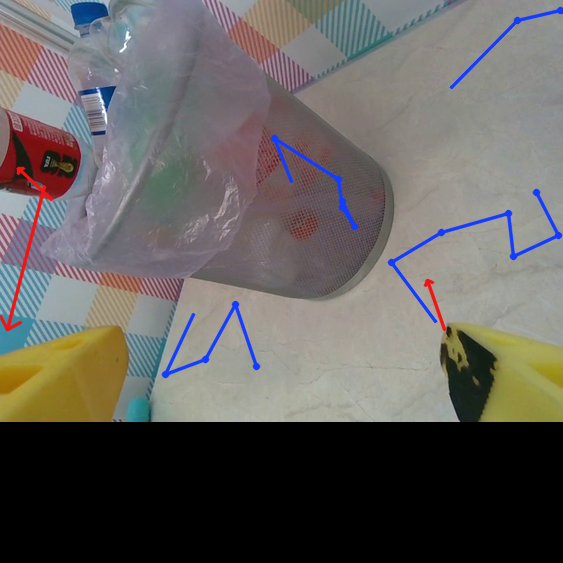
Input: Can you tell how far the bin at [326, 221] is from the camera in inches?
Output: 13.5in
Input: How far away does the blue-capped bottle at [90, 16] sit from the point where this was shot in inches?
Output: 12.0in
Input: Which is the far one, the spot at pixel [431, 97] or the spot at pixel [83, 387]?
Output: the spot at pixel [431, 97]
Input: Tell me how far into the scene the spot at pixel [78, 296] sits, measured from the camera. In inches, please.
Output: 27.7in
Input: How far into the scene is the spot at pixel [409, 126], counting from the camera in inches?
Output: 16.9in
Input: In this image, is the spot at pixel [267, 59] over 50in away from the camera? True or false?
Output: false
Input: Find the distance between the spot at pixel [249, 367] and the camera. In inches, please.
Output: 19.8in
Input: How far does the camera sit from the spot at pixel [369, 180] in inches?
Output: 14.7in
